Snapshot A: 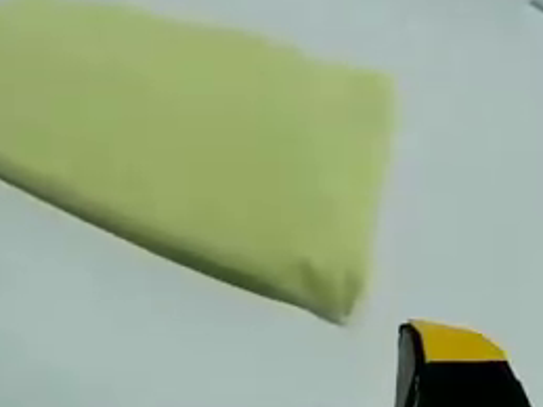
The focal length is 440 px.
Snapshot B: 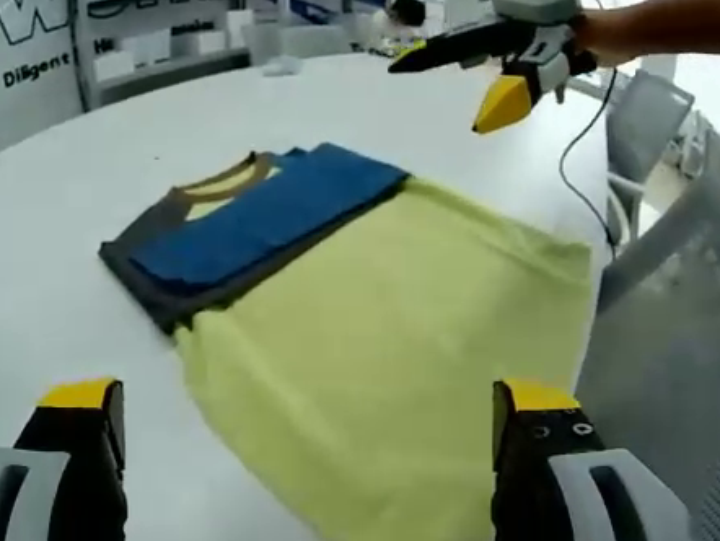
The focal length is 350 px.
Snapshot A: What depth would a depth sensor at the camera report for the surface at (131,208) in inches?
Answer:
About 7.8 inches
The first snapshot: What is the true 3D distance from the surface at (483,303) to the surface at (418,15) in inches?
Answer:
About 15.7 inches
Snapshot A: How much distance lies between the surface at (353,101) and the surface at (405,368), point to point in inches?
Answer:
About 9.1 inches
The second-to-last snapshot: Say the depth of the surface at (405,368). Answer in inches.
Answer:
About 3.9 inches
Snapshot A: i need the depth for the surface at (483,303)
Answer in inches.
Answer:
About 8.2 inches
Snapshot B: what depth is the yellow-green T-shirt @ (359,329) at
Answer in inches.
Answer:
About 9.9 inches
